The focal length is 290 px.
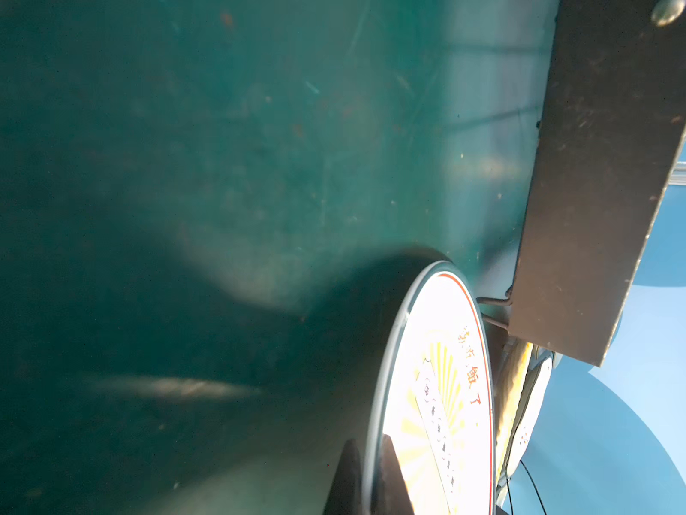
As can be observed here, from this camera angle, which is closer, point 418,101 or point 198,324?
point 198,324

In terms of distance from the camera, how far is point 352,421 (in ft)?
0.40

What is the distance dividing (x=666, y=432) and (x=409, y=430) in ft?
2.58

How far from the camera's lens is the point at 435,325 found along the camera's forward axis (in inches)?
5.54

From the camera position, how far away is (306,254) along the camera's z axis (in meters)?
0.09

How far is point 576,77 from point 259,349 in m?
0.16

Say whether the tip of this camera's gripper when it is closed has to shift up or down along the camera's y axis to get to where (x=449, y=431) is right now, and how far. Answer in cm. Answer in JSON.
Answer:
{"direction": "down", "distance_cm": 4.2}

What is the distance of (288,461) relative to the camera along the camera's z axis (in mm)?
99

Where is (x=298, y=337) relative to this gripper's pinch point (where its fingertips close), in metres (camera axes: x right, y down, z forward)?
(-0.020, -0.035, 0.003)

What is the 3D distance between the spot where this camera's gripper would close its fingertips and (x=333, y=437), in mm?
29

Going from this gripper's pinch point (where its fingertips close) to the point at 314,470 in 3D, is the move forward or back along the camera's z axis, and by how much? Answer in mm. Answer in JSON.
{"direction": "forward", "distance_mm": 21}

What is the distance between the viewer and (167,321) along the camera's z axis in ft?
0.22

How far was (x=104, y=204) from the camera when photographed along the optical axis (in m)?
0.06

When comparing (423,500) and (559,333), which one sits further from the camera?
(559,333)

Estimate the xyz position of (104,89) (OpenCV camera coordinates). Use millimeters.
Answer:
(-40, -26, 54)

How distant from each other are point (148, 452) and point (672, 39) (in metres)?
0.20

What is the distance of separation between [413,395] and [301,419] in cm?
5.7

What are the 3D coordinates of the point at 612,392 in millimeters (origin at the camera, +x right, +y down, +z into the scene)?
(609, 282, 582)

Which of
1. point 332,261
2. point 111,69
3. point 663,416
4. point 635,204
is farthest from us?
point 663,416

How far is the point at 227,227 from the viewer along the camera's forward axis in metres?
0.07

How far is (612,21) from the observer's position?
0.11 meters

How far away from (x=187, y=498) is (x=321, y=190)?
0.09m

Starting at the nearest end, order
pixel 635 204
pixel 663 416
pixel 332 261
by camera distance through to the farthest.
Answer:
pixel 332 261 → pixel 635 204 → pixel 663 416

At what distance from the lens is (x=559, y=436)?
1.994 ft

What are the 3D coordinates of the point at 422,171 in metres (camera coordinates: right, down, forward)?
(0.033, -0.032, 0.120)

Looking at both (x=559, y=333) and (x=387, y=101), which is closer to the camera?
(x=387, y=101)

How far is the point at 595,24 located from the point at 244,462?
19.2 centimetres
